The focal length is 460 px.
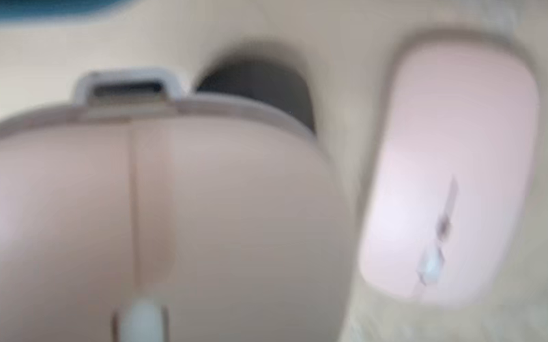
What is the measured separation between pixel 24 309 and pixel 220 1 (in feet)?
0.592

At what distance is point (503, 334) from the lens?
27.1 centimetres

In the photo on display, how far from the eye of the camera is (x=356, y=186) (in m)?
0.246

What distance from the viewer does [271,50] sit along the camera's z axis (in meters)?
0.222

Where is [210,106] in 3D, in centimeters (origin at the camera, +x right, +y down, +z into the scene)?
(-0.9, -0.8, 6.3)

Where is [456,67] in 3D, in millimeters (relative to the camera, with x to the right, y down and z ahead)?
(76, -45, 230)

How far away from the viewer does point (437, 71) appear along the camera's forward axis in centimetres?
23.0

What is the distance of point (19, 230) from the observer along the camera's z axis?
2.20 inches

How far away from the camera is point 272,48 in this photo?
222 mm

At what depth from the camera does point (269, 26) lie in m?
0.219

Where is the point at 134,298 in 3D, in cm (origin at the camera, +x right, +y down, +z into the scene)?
(-2.0, 1.6, 6.4)

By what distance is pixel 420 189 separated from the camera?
246 mm

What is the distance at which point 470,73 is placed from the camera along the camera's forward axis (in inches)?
9.11

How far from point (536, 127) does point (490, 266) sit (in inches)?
2.51
